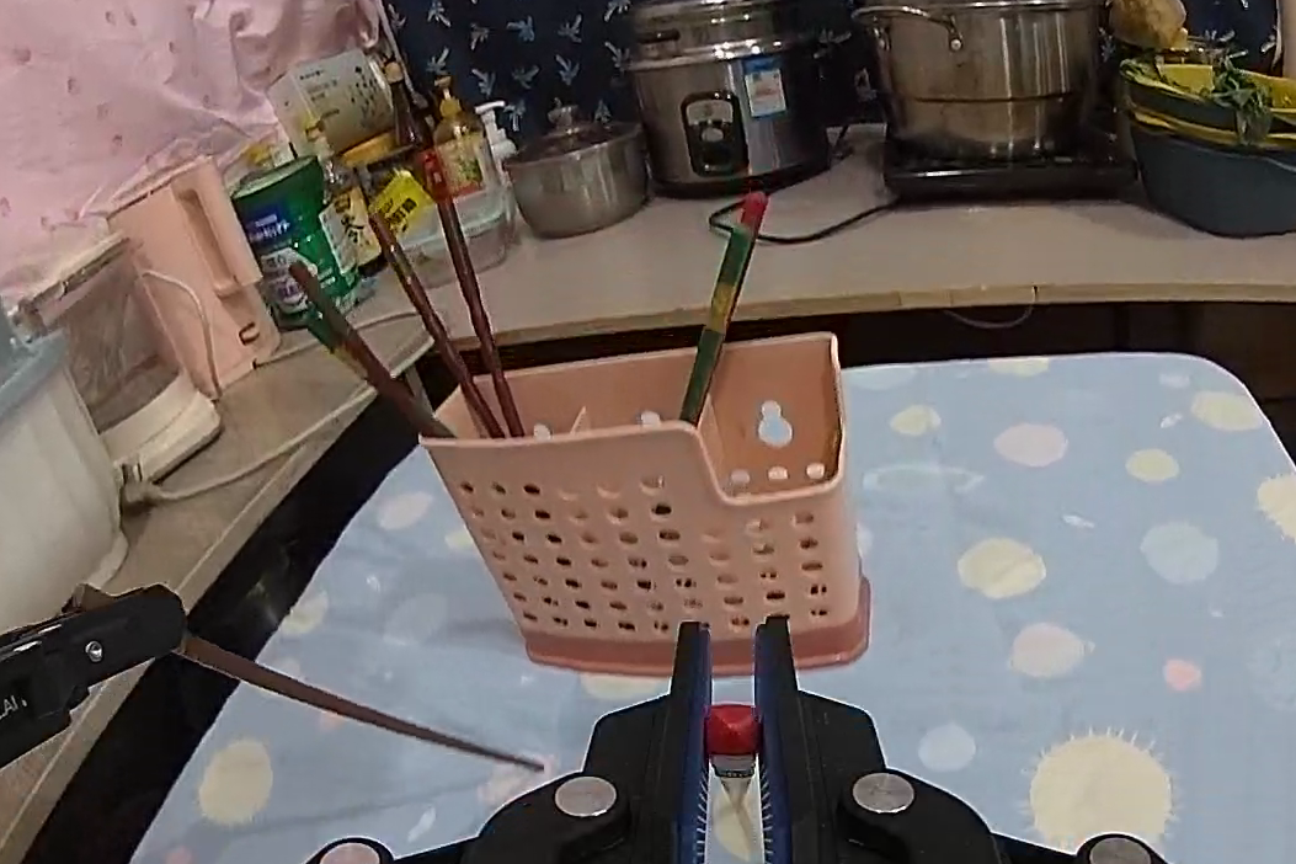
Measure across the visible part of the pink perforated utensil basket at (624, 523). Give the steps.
Physical span: about 15.8 cm
Opposite edges: (626, 357), (666, 674)
Span in the image = sqrt((666 - 626)^2 + (674 - 357)^2) = 320 px
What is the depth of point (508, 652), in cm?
41.2
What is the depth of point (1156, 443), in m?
0.44
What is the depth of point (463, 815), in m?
0.32
